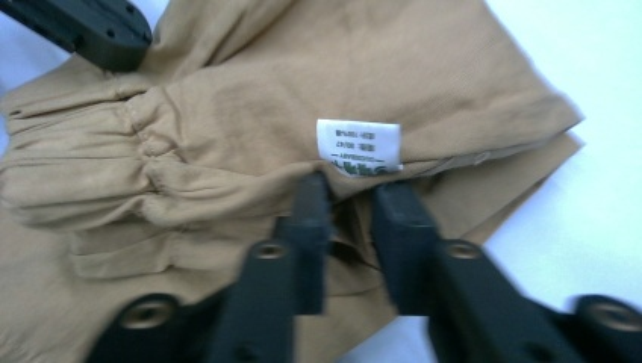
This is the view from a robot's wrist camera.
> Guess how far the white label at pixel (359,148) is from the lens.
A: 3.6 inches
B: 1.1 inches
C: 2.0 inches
A
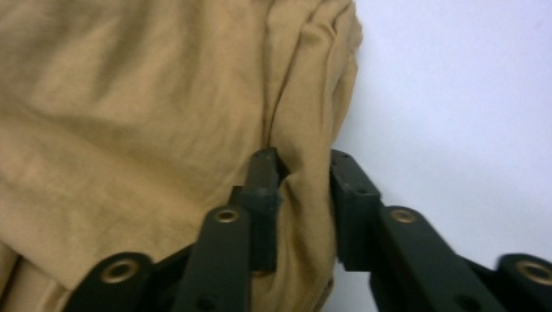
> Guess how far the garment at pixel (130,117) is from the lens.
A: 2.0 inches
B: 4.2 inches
B
